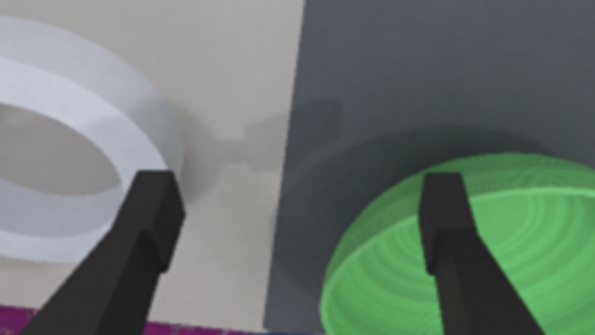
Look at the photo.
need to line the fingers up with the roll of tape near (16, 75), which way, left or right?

left

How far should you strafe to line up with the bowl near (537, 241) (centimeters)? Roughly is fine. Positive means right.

12

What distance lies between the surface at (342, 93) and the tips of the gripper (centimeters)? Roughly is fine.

6

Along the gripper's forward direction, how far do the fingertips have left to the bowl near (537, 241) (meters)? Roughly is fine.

0.06

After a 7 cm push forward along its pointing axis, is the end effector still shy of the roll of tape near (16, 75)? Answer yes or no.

no

